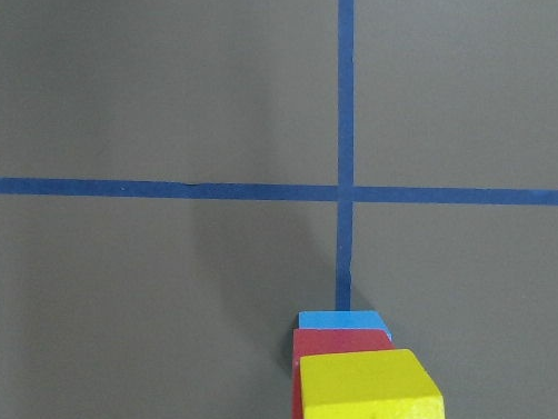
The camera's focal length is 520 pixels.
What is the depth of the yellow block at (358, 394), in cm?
18.8
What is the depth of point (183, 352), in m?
0.318
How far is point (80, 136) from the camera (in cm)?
31.2
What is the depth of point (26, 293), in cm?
31.1
